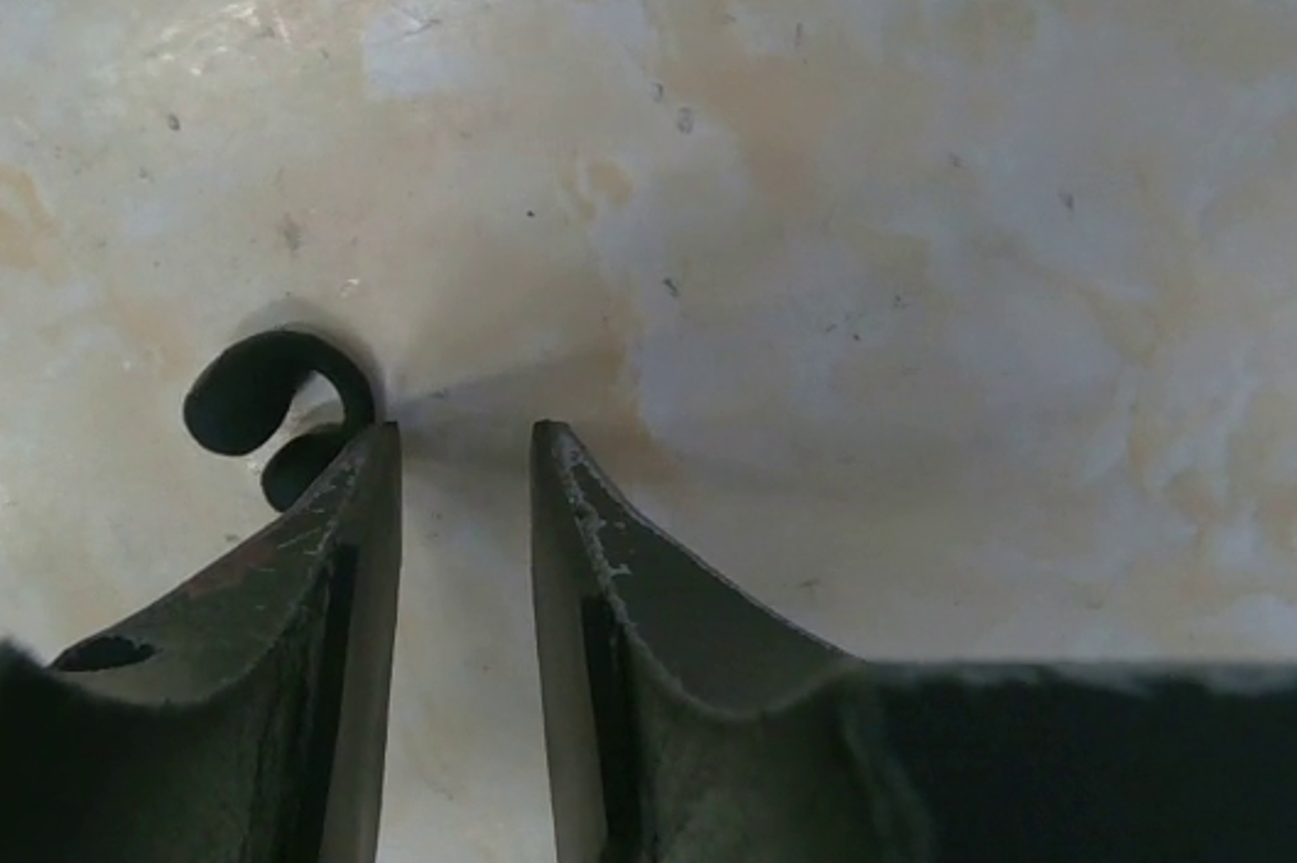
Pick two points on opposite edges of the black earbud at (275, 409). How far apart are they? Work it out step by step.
True size ≈ 2.3 cm
Edges: (230, 455), (338, 348)
Apparent size = sqrt((338 - 230)^2 + (455 - 348)^2) = 152 px
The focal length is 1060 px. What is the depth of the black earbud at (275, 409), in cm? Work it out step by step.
Depth = focal length * true size / apparent size = 1060 * 2.3 / 152 = 16.0 cm
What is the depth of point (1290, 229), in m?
0.132
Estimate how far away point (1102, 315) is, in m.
0.137
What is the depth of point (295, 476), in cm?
15.1
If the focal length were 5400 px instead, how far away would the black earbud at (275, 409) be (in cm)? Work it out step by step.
Depth = focal length * true size / apparent size = 5400 * 2.3 / 152 = 81.7 cm
